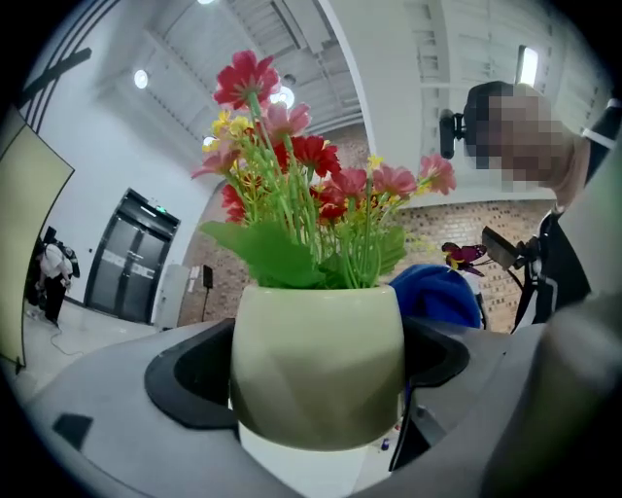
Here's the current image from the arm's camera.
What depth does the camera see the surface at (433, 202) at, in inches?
60.5 in

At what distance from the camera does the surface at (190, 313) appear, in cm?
253.3 cm

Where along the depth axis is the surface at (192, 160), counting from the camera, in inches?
153.1 in

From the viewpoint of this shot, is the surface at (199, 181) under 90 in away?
No

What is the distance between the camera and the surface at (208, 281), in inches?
88.0 in

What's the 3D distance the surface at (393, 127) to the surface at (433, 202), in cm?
115.3 cm

